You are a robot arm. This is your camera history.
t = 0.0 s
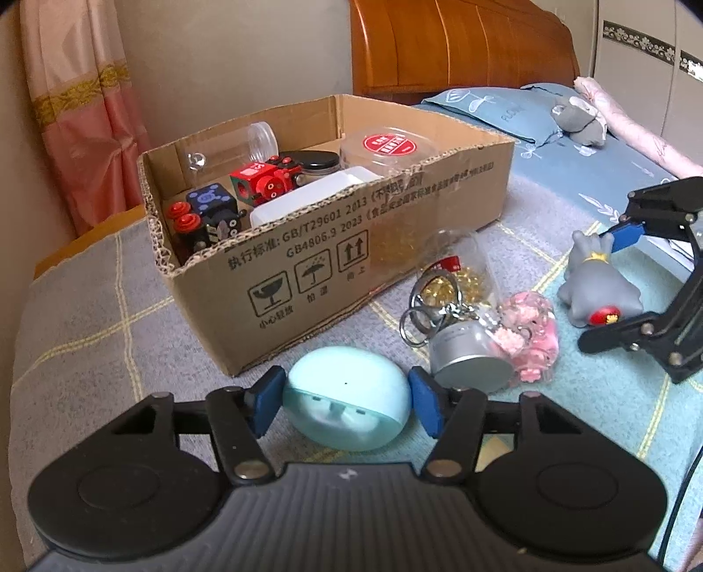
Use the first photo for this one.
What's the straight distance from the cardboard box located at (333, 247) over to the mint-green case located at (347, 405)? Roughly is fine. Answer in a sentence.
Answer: As the crow flies, the cardboard box located at (333, 247) to the mint-green case located at (347, 405) is 7 cm.
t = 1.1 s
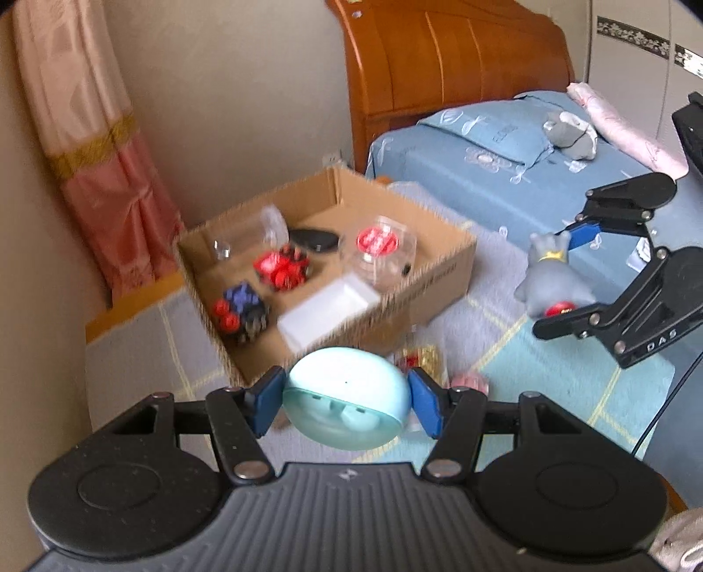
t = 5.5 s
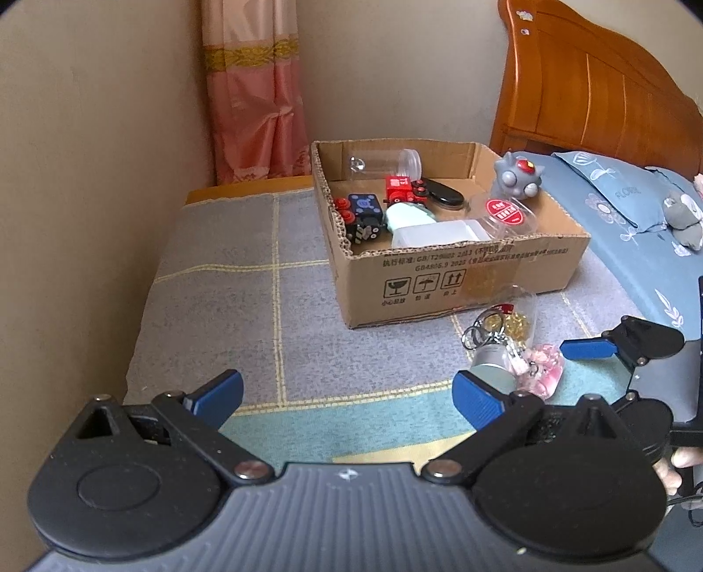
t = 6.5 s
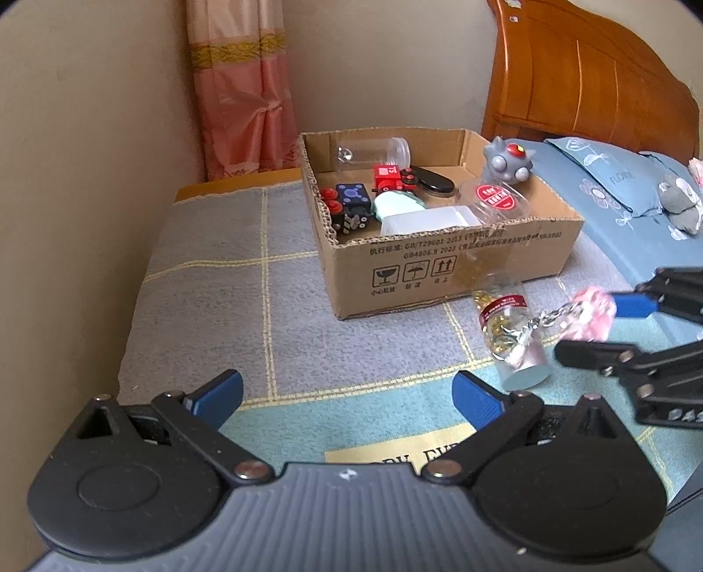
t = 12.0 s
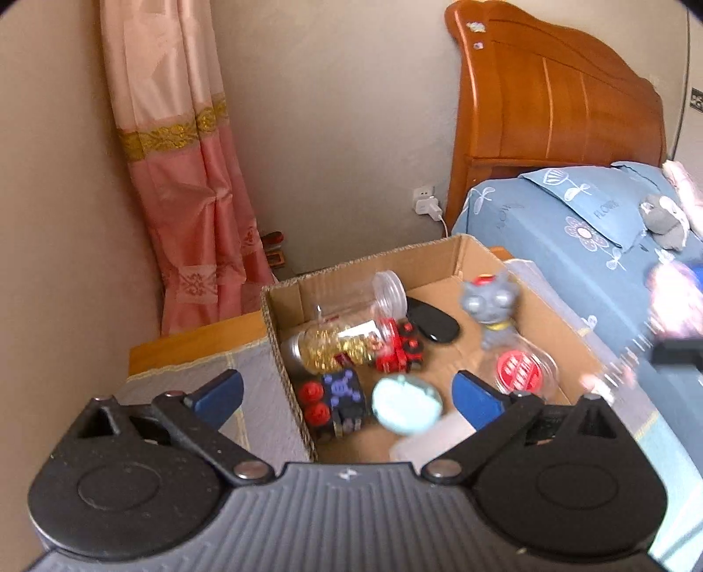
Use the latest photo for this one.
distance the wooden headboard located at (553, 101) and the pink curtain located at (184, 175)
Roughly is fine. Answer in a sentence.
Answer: The real-world distance between the wooden headboard located at (553, 101) and the pink curtain located at (184, 175) is approximately 118 cm.
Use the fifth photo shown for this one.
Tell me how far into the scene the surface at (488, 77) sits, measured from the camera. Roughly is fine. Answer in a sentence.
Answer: The estimated depth of the surface at (488, 77) from the camera is 75 cm.
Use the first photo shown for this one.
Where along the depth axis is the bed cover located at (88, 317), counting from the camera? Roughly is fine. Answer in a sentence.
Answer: Looking through the camera, the bed cover located at (88, 317) is about 20 cm away.
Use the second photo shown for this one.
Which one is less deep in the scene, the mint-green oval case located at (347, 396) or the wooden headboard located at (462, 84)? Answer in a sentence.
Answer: Between the mint-green oval case located at (347, 396) and the wooden headboard located at (462, 84), the one more in the foreground is the mint-green oval case.
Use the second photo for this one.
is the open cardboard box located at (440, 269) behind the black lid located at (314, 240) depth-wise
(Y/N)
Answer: N.
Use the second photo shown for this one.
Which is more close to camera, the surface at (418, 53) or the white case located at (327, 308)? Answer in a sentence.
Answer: Comparing how far the surface at (418, 53) and the white case located at (327, 308) are from the camera, the nearer is the white case located at (327, 308).
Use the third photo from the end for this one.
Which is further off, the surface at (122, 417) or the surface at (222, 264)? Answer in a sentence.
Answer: Comparing the surface at (222, 264) and the surface at (122, 417), the more distant object is the surface at (222, 264).
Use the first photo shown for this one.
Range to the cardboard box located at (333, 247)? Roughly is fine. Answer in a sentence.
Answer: The cardboard box located at (333, 247) has a depth from the camera of 16 cm.
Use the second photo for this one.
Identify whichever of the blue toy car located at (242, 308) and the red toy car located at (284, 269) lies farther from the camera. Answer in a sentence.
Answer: Of the blue toy car located at (242, 308) and the red toy car located at (284, 269), the one with the larger depth is the red toy car.
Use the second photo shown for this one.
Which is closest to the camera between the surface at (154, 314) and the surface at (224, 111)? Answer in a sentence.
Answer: For the surface at (154, 314) versus the surface at (224, 111), closer to the camera is the surface at (154, 314).
